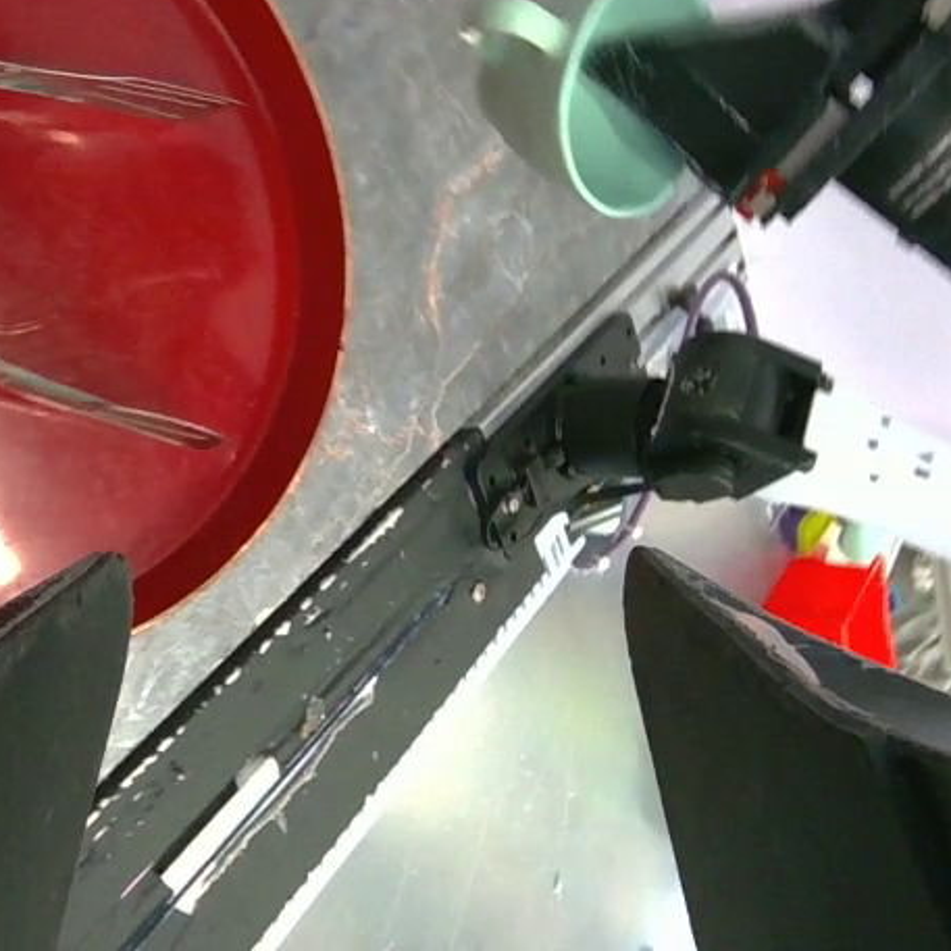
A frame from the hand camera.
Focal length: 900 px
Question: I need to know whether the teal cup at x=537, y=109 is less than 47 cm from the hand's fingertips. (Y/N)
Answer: Y.

